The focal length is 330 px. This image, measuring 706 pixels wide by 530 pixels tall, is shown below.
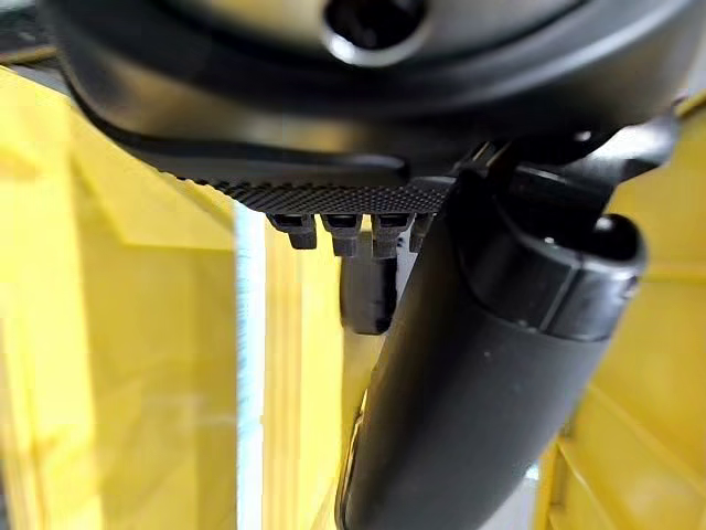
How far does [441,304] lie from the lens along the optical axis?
0.06 meters

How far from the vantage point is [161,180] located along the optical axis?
0.55 m

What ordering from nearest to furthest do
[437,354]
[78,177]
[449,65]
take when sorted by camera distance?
1. [449,65]
2. [437,354]
3. [78,177]

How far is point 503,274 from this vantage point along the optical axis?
0.05 meters

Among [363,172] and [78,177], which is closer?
[363,172]

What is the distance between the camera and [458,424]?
6.9 centimetres

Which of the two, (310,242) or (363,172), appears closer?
(363,172)

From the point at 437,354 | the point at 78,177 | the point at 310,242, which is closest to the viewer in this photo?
the point at 437,354

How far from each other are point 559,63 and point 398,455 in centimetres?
7.9

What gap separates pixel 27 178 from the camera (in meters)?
0.38

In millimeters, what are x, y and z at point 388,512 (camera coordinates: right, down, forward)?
(5, 60, 85)

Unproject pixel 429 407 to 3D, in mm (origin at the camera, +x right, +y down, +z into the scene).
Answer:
(13, 28, 70)

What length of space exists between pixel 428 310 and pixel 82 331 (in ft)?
1.86

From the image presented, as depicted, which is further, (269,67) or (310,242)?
(310,242)

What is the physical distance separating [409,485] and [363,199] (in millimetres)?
69

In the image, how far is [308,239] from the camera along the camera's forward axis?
5.95 inches

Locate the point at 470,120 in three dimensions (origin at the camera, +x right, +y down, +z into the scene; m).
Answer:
(0.015, -0.023, 0.050)

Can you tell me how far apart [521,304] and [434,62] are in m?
0.04

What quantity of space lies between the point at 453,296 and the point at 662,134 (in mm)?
40

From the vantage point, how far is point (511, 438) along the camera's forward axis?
67mm

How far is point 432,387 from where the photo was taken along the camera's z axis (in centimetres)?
6.8

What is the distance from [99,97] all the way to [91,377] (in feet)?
1.89

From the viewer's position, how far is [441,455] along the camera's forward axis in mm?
73
